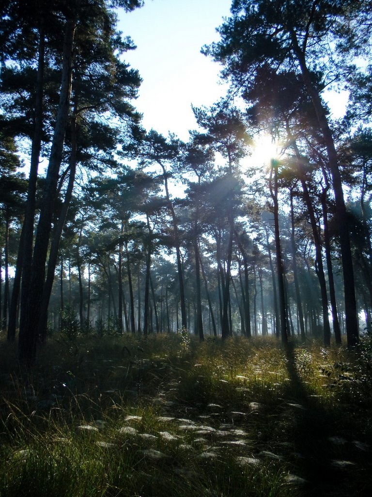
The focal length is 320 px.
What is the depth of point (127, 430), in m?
3.115
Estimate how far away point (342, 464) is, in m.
2.822
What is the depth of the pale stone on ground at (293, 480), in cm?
258.0
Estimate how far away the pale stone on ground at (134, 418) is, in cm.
358.3
